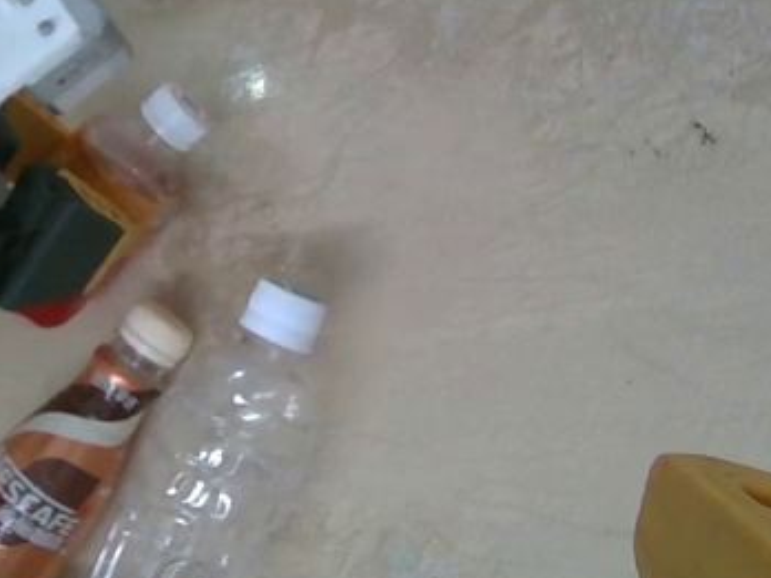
If the bottle seen at x=7, y=534 should be pushed toward the white cap seen at x=284, y=317, do the fingers go on its left or right side in the camera image? left
If you crop this photo a little at a time from the bottom edge, which of the bottle seen at x=7, y=534 or the white cap seen at x=284, y=317 gets cut off first? the bottle
If the bottle seen at x=7, y=534 gets towed away from the middle of the image, which side goes first, left or right? left
